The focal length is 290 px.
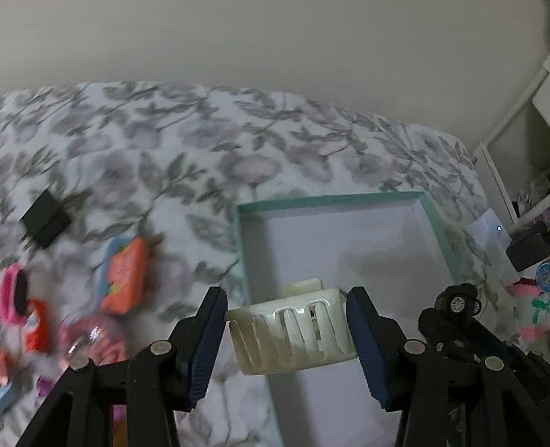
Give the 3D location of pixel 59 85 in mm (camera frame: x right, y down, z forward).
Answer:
(-384, -242, 350)

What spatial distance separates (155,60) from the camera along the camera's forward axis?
36.1cm

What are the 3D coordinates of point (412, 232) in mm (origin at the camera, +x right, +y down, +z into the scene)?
(172, 12, 327)

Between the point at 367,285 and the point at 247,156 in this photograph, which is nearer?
the point at 367,285

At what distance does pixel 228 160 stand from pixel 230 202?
0.055m

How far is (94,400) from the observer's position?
5.3 centimetres

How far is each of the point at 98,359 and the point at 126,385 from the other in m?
0.167

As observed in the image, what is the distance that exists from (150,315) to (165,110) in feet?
0.889

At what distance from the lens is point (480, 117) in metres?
0.436

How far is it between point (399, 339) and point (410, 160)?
388 mm

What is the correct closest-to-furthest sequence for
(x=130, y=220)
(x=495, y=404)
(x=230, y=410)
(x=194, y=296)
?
(x=495, y=404) → (x=230, y=410) → (x=194, y=296) → (x=130, y=220)

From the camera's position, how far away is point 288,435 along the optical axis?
19.7cm

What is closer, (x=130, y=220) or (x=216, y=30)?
(x=130, y=220)

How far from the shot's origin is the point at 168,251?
26.3 cm

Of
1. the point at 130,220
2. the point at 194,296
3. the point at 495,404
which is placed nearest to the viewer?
the point at 495,404

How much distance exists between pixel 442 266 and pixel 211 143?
1.058 feet

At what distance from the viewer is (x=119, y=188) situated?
0.284 meters

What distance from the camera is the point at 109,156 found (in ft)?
0.962

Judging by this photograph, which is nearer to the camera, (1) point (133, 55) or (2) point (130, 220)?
(2) point (130, 220)

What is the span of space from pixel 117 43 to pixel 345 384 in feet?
1.762

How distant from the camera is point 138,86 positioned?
367 mm

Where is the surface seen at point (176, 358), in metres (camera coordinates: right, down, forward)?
(-0.029, 0.039, 0.072)

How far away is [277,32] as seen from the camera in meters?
0.339
